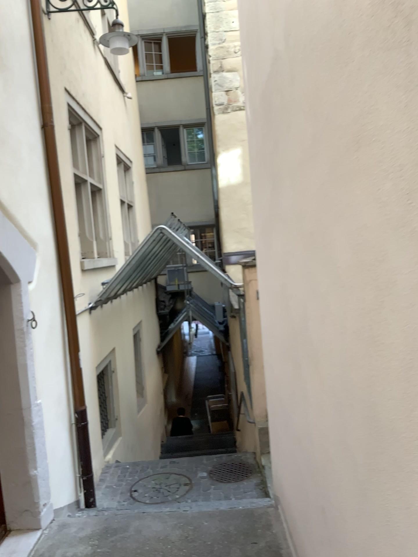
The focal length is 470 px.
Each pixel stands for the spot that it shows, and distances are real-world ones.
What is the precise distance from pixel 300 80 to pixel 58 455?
11.0 feet

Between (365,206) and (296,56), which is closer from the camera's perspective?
(365,206)

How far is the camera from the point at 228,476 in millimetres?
4629

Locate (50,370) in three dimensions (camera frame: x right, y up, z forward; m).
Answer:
(-1.33, -0.77, 3.89)

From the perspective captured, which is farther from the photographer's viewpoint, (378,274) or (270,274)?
(270,274)

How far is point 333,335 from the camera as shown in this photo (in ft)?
5.25

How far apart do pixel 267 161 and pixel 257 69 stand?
635mm

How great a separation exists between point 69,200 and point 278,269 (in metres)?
2.59

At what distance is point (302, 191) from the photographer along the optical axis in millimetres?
1888

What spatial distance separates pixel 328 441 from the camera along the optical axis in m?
1.77

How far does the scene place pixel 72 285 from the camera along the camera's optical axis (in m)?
4.38

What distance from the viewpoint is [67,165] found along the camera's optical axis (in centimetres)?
445

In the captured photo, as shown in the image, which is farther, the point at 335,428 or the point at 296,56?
the point at 296,56

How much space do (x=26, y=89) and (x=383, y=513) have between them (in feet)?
11.6

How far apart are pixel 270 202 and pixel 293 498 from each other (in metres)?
1.69

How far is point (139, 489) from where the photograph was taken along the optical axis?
14.3 ft

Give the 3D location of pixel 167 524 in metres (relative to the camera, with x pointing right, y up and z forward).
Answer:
(-0.31, -1.81, 3.41)

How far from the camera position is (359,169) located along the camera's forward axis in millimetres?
1211

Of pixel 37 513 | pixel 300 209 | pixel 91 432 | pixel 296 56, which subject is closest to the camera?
pixel 296 56

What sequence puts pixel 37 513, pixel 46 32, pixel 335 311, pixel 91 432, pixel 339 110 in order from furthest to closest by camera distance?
pixel 91 432 → pixel 46 32 → pixel 37 513 → pixel 335 311 → pixel 339 110

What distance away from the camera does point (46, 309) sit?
3969 millimetres

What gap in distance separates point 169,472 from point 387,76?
477cm

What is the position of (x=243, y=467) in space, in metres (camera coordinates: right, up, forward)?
(0.36, -2.02, 4.94)
